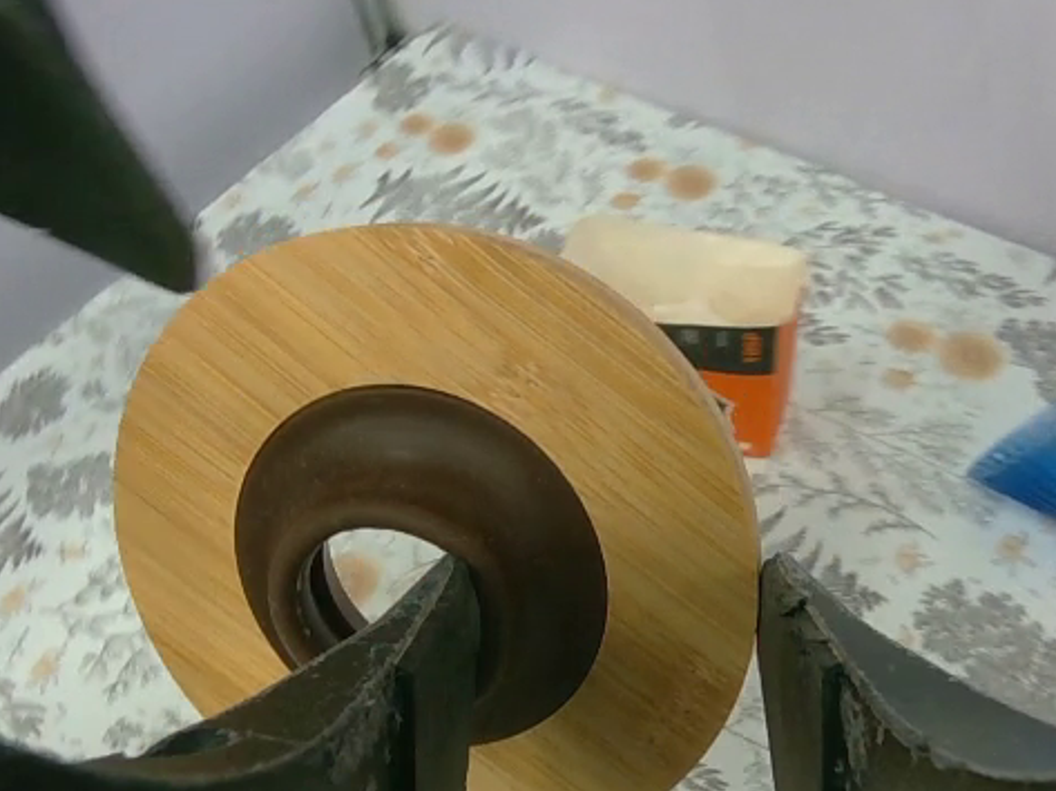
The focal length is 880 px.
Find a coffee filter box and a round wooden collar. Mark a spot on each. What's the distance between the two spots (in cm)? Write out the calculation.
Coffee filter box: at (722, 291), depth ≈ 46.8 cm
Round wooden collar: at (454, 351), depth ≈ 13.8 cm
Offset in the image plane ≈ 10.8 cm
Depth offset = 46.8 - 13.8 = 33.0 cm
Distance = √(offset in the image plane² + depth offset²) = √(10.8² + 33.0²) = 34.7 cm
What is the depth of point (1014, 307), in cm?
61.1
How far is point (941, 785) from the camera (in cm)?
6.1
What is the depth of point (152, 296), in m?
0.679
